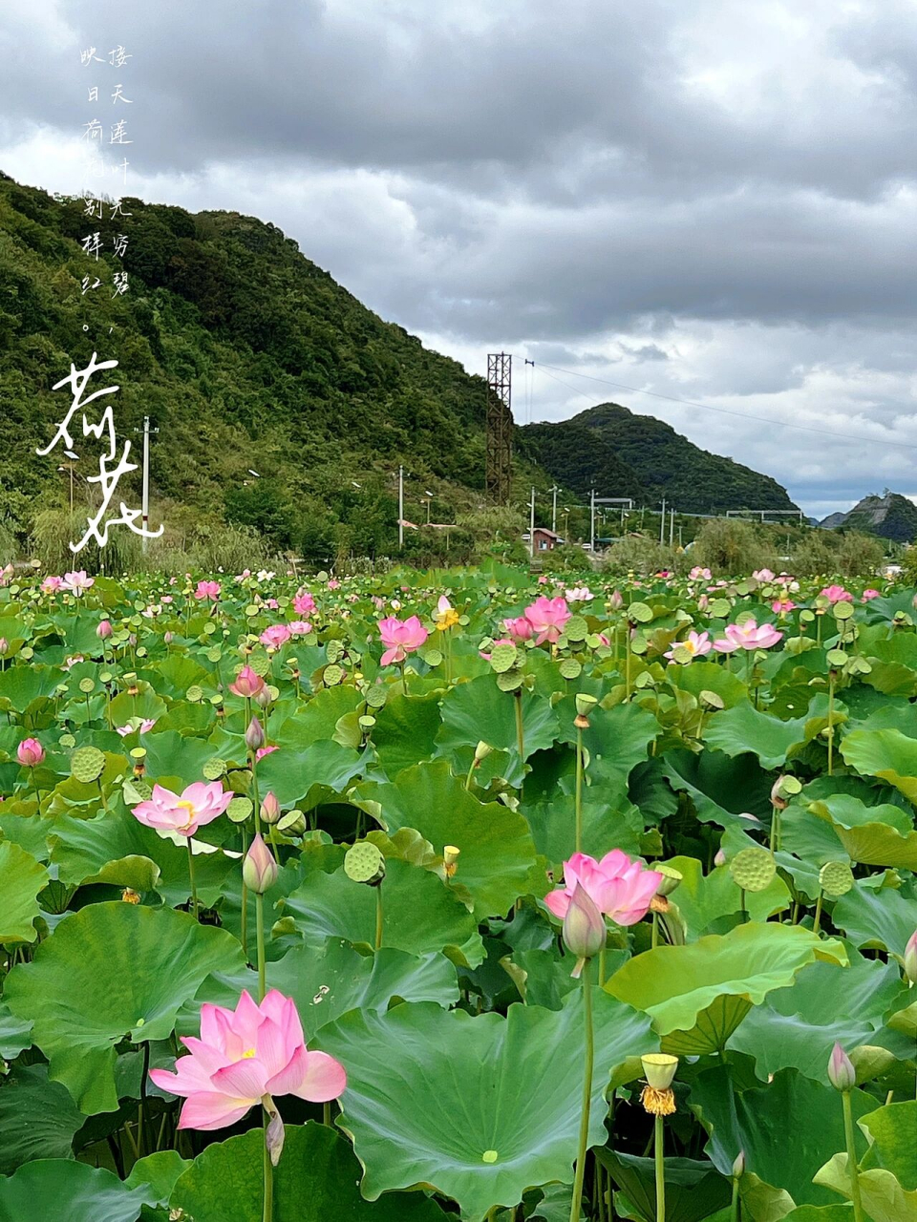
1. I want to know how far the spot at (463,811) is from the camera. [metres] No need to be exact.
2.9
2. Checking: how far is the lotus bud at (584,929) from my camera right now in metres? No need to be exact.
1.8
3. what is distance of the lotus stem at (579,792) to the camera
[metres] No need to be exact.
2.6
4. What's the depth to the green lotus leaf at (335,984) in metres? No need to be exact.
2.2
5. How much distance separates the camera from the pink lotus flower at (247,1062) in metres? No need to be exact.
1.6
6. Can you tell how far the spot at (64,1029) is from the camera in metres? No need to be exact.
2.2
7. Could you check if the spot at (483,718) is closer to the camera than 6.8 meters? (yes/no)
yes
